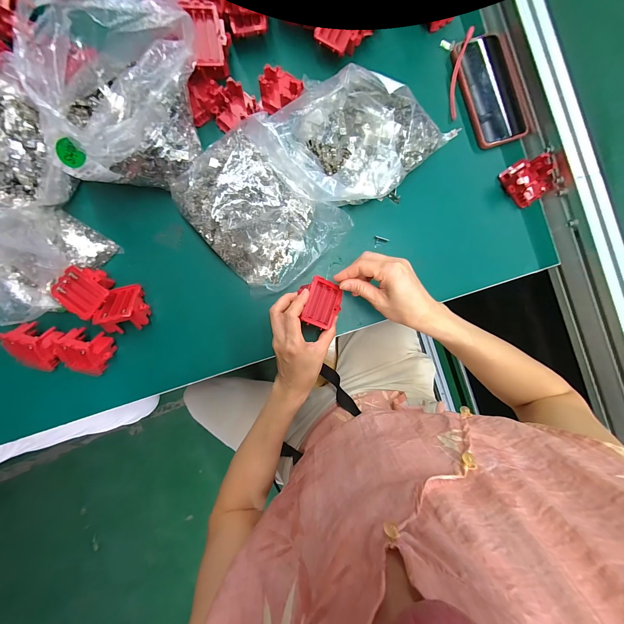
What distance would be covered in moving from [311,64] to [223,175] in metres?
0.242

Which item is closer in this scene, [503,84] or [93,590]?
[503,84]

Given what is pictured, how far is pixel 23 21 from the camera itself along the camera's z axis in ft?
0.728

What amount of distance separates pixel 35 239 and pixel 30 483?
1.398 metres

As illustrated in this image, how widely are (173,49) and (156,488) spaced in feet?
4.767

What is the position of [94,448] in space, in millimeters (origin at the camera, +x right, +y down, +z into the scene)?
(-911, 572, 1098)

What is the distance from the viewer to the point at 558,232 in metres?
0.416

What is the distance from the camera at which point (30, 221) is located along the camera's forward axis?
31.2 centimetres

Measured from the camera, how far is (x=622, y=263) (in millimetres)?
367

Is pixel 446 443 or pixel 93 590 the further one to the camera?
pixel 93 590

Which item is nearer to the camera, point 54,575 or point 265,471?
point 265,471

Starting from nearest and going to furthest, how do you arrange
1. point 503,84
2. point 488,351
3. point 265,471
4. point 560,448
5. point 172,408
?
point 560,448 < point 488,351 < point 265,471 < point 503,84 < point 172,408

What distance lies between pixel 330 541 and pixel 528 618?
0.131 meters

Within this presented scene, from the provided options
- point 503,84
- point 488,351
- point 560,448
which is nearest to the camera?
point 560,448

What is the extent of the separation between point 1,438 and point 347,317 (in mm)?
529

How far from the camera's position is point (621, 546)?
0.545 feet

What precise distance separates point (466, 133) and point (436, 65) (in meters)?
0.124

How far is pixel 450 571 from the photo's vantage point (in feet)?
0.536

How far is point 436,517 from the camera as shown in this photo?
204 millimetres

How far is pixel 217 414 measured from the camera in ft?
2.049

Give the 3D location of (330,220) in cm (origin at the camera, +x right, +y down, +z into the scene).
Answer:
(2.7, -13.4, 38.3)

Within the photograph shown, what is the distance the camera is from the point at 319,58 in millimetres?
409

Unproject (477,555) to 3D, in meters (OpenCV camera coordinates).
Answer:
(0.110, 0.161, 0.174)
